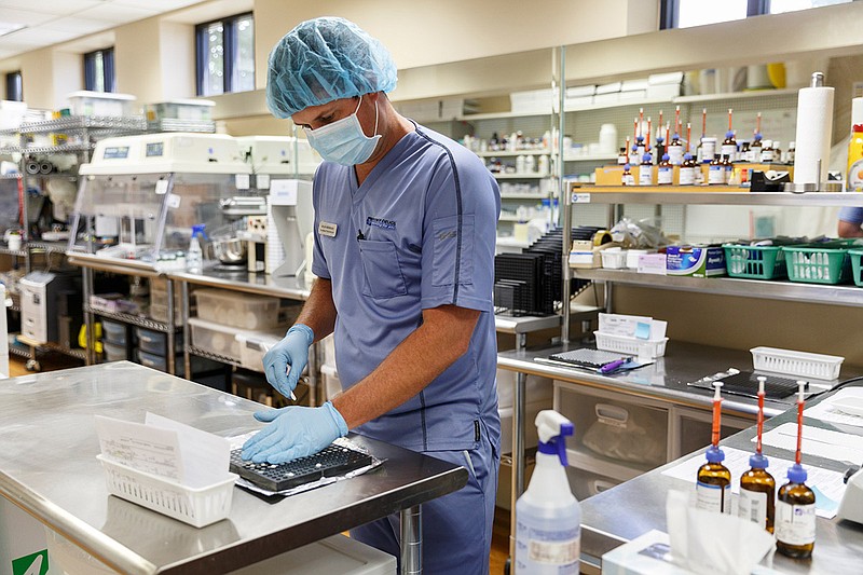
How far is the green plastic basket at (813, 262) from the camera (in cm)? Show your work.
Opposite edges: (785, 263), (851, 263)
Real span ≈ 21.0 cm
Span in the image = 851 − 785 = 66 px
Focal length ≈ 790 px
Depth = focal length × real span / span in the image = 790 × 21.0 / 66 = 251.4 cm
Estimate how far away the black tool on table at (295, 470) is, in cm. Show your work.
Opposite edges: (229, 468), (372, 463)
Real span ≈ 26.5 cm
Span in the image = √((372 − 229)² + (468 − 463)²) = 143 px
Depth = focal length × real span / span in the image = 790 × 26.5 / 143 = 146.4 cm
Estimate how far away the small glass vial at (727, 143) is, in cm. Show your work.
Opposite edges: (732, 130), (727, 157)
Real span ≈ 9.5 cm
Span in the image = √((732 − 727)² + (157 − 130)²) = 27 px
Depth = focal length × real span / span in the image = 790 × 9.5 / 27 = 278.0 cm
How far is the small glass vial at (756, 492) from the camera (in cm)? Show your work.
Opposite edges: (758, 452), (755, 523)
Real span ≈ 10.5 cm
Span in the image = √((758 − 755)² + (523 − 452)²) = 71 px
Depth = focal length × real span / span in the image = 790 × 10.5 / 71 = 116.8 cm
